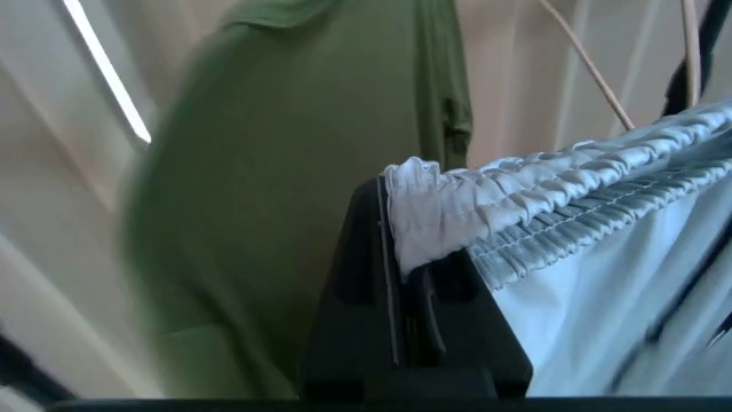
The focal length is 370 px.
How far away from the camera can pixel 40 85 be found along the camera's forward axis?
18.44 inches

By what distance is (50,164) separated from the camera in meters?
0.527

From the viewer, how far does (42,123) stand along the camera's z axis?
0.495 m

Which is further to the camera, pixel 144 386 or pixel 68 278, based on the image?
pixel 144 386

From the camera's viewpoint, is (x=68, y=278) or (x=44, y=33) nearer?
(x=44, y=33)

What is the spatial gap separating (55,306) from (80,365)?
19.0 cm

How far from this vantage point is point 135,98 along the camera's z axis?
0.498 metres

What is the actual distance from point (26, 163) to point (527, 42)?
78.1 cm

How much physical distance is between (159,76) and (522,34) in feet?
1.809

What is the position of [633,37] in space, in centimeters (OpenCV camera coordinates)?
(48.6, -30.1, 64.3)

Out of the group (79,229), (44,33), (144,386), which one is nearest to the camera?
(44,33)

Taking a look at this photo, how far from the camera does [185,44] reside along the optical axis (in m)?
0.480

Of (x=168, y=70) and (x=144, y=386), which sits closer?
(x=168, y=70)

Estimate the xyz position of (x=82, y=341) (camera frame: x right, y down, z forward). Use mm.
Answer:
(-554, 271, 724)

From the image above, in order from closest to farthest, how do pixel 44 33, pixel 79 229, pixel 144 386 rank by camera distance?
pixel 44 33
pixel 79 229
pixel 144 386

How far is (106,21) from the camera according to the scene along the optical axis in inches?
17.43

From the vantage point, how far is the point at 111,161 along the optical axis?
1.774 ft

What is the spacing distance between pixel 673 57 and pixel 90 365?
132.7 centimetres

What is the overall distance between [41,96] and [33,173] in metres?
0.121

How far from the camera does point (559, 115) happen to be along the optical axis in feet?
2.251

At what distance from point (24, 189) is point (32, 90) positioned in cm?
15.4

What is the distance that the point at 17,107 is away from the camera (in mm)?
480

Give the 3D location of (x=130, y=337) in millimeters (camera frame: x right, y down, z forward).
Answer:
(-469, 268, 743)
